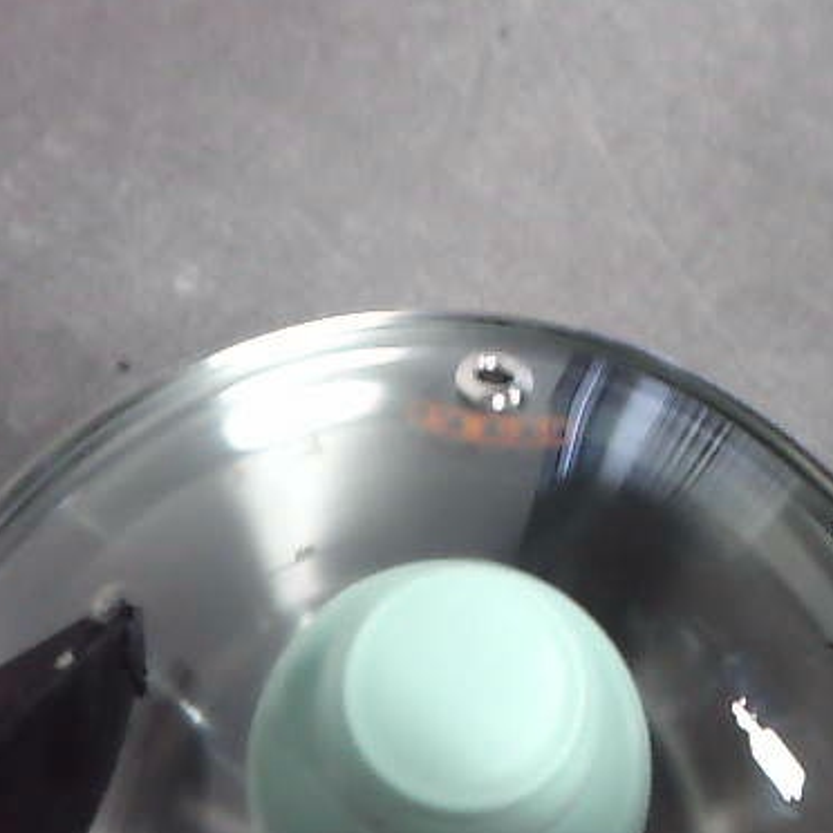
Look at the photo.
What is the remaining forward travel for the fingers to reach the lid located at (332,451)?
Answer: Roughly 5.0 centimeters ahead of the tips.
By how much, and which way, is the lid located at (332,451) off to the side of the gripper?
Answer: It comes to 2.9 centimeters to the left.
